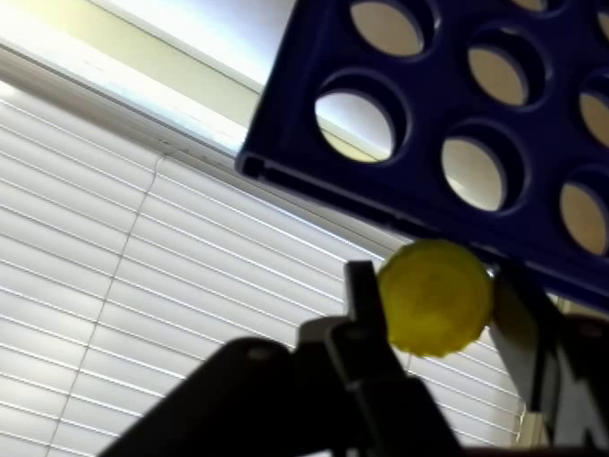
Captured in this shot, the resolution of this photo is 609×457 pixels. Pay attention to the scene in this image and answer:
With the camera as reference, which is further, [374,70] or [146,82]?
[146,82]

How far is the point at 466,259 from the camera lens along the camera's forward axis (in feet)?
0.507

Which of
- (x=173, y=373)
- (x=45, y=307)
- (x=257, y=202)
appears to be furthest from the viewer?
(x=257, y=202)

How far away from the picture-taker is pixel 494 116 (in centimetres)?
16.4

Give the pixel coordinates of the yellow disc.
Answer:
(434, 299)

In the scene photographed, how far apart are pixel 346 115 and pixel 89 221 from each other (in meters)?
0.266

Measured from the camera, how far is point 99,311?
0.577m

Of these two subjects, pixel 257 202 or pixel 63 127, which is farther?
pixel 257 202

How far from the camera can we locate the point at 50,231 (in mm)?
568

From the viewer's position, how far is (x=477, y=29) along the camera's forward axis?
16.9cm

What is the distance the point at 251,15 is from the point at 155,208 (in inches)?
7.76

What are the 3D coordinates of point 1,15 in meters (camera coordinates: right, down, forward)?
(-0.279, -0.196, 0.610)

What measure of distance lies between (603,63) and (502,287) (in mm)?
71

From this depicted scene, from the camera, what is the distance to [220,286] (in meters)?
0.631

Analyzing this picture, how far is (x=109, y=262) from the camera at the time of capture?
587mm

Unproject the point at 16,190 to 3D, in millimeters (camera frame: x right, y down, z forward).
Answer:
(-243, -32, 561)

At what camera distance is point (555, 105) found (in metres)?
0.169

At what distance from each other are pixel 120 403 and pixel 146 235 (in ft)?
0.490
